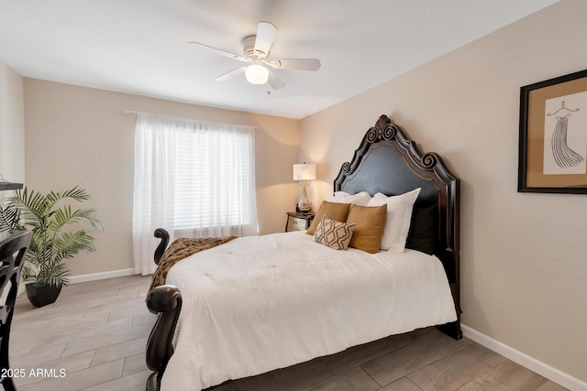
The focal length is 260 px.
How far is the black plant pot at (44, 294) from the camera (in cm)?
263.1
